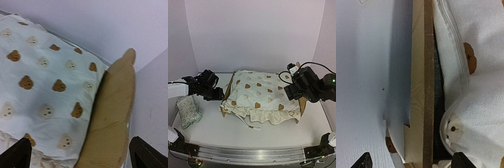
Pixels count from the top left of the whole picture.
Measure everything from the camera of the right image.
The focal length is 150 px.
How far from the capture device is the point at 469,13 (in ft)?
0.434

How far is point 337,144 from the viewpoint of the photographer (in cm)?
19.9

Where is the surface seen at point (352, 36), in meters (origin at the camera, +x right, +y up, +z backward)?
(-0.112, 0.080, -0.228)

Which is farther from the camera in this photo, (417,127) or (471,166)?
(417,127)

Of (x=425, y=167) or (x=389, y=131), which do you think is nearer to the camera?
(x=425, y=167)

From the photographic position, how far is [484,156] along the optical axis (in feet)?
0.393

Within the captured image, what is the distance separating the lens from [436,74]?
0.169 m

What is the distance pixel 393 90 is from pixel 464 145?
14.0 cm

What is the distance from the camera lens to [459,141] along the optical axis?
132 mm

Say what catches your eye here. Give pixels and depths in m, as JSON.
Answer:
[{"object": "low end board", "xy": [421, 89], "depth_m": 0.139}]

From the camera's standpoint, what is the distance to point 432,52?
137 millimetres

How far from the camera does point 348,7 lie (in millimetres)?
232

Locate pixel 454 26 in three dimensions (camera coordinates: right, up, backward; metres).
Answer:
(0.037, 0.062, -0.152)

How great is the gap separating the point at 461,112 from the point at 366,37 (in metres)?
0.191

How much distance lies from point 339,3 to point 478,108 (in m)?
0.283

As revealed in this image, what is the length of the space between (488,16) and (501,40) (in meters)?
0.026

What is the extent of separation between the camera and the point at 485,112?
0.402 feet

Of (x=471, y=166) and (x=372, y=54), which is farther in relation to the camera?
(x=372, y=54)
